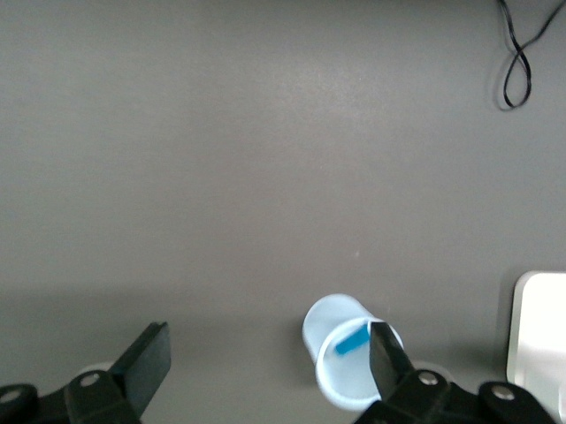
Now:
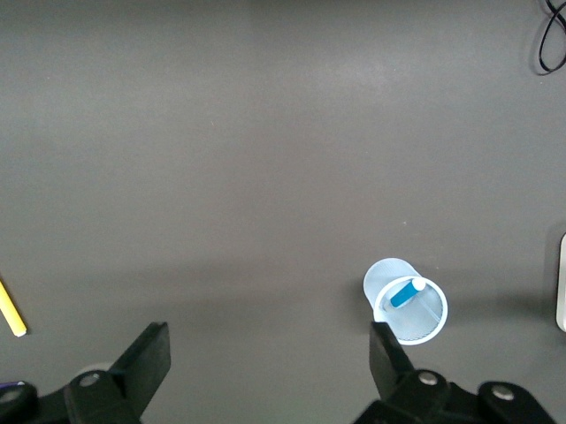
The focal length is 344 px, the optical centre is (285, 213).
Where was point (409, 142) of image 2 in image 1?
[369, 162]
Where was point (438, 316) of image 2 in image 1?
hidden
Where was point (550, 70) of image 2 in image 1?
[513, 105]
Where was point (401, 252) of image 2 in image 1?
[350, 288]
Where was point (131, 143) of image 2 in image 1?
[19, 115]
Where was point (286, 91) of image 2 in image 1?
[235, 82]
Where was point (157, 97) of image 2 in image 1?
[66, 62]
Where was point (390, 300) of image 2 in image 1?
[336, 346]
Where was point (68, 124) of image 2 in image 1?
out of view
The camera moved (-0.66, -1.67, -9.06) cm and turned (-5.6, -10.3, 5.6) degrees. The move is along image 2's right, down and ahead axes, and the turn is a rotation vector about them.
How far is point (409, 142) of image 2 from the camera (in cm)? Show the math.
Match in image 1: (369, 162)
Lens distortion: small
Corrected for the turn = (369, 162) rotated by (5.6, 10.3, -5.6) degrees = (433, 111)
Shift in y = 111 - 142 = -31 px
Pixels from centre = 111 - 213 = -102 px
Depth = (focal length × move down - pixels from centre × move ahead) / shift = (344 × (-1.67) - (-102) × (-9.06)) / (-31) = (-574.48 - 924.12) / (-31) = -1498.6 / (-31) = 48.3 cm
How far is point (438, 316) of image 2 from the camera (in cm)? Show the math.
Match in image 1: hidden, so can't triangulate
Depth by eye ≈ 43.1 cm
